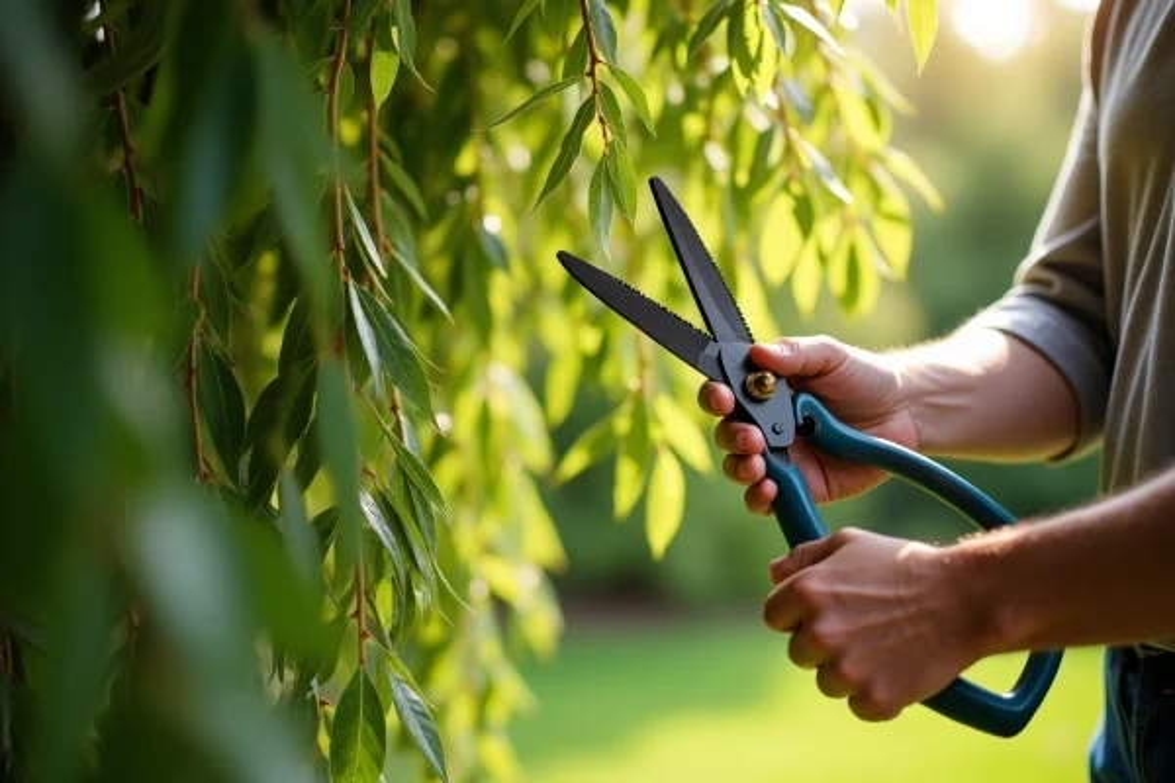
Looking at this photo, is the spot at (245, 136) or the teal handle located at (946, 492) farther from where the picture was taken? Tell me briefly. That would be the teal handle located at (946, 492).
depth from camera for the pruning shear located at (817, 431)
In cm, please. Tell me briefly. 100 centimetres from the camera.
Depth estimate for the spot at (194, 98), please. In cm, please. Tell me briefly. 66 centimetres, roughly.
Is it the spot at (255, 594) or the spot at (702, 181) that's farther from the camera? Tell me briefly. The farther one is the spot at (702, 181).
